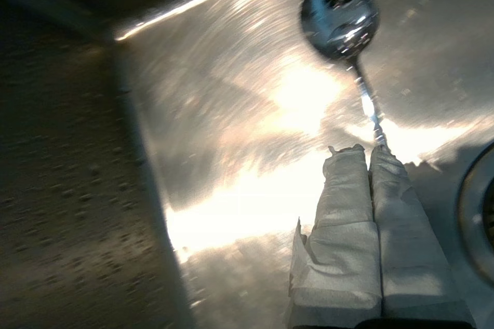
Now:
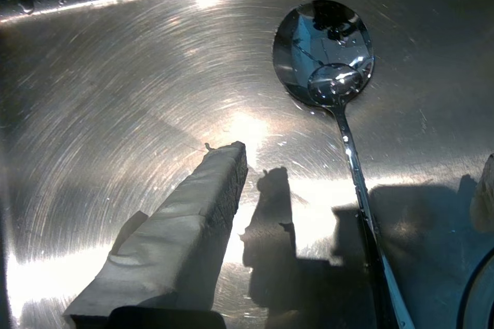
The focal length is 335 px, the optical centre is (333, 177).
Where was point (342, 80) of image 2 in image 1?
[352, 36]
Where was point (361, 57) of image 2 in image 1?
[364, 16]
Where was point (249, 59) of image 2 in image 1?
[286, 30]
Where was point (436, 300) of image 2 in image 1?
[440, 191]
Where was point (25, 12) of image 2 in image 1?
[140, 25]
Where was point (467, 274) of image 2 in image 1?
[464, 170]
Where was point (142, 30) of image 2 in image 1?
[211, 22]
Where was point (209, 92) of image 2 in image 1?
[262, 59]
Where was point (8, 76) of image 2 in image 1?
[137, 70]
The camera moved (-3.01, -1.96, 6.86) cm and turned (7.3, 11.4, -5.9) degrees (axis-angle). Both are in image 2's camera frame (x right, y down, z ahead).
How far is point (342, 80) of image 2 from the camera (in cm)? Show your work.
In image 1: (352, 36)
Lens distortion: small
Corrected for the turn = (352, 36) rotated by (-7.3, -11.4, 5.9) degrees = (297, 83)
Shift in x = 297 - 342 = -45 px
Pixels from centre = 297 - 333 = -36 px
Depth = (focal length * move right - pixels from centre * move ahead) / shift = (335 * (-3.01) - (-36) * 6.86) / (-45) = (-1008.35 - (-246.96)) / (-45) = -761.39 / (-45) = 16.9 cm
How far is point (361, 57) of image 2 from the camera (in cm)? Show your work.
In image 1: (364, 16)
Lens distortion: small
Corrected for the turn = (364, 16) rotated by (-7.3, -11.4, 5.9) degrees = (311, 67)
Shift in x = 311 - 361 = -50 px
Pixels from centre = 311 - 333 = -22 px
Depth = (focal length * move right - pixels from centre * move ahead) / shift = (335 * (-3.01) - (-22) * 6.86) / (-50) = (-1008.35 - (-150.92)) / (-50) = -857.43 / (-50) = 17.1 cm
